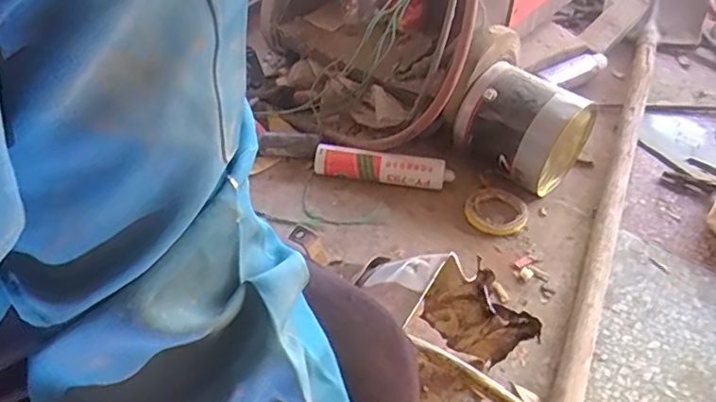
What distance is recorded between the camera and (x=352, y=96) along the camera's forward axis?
1054 millimetres

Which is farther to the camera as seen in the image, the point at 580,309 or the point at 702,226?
the point at 702,226

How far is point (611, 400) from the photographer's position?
700mm

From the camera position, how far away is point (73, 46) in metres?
0.187

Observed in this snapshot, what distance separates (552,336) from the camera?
74.4cm

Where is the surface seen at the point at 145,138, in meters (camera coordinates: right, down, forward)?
(-0.076, -0.023, 0.214)

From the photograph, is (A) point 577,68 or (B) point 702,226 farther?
(A) point 577,68

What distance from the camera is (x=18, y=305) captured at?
251 millimetres

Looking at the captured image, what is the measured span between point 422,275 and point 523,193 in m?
0.376

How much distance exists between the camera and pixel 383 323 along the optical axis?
372 mm

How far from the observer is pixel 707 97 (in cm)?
119.0

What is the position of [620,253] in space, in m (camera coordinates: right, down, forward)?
(0.385, 0.077, 0.872)

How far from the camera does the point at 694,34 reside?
1.442 metres

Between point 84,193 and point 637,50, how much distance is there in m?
1.385

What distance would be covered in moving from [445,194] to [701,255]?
1.265ft

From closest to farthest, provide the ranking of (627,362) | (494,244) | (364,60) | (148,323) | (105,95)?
1. (105,95)
2. (148,323)
3. (627,362)
4. (494,244)
5. (364,60)

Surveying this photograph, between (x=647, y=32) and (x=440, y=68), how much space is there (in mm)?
703

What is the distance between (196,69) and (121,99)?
0.098 feet

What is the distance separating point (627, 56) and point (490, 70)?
0.591 meters

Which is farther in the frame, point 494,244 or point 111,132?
point 494,244

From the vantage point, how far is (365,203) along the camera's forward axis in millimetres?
936

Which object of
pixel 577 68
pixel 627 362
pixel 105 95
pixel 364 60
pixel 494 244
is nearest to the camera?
pixel 105 95

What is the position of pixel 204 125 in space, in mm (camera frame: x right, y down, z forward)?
(-60, -29, 232)
